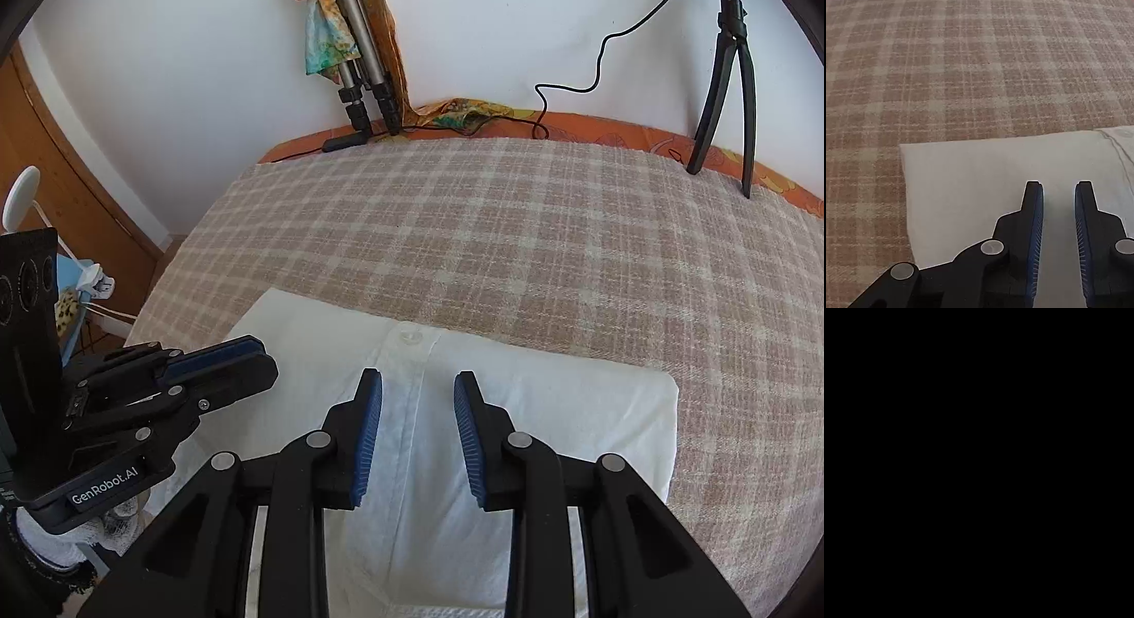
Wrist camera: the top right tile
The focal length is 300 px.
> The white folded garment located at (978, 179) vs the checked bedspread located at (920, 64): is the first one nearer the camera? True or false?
True
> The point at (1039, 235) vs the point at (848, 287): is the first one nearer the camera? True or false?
True
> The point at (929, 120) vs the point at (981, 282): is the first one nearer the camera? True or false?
False
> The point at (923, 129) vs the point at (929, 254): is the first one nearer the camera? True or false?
False
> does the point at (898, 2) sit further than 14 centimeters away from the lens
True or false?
True
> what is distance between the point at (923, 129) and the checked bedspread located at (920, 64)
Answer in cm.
Roughly 6.7 centimeters
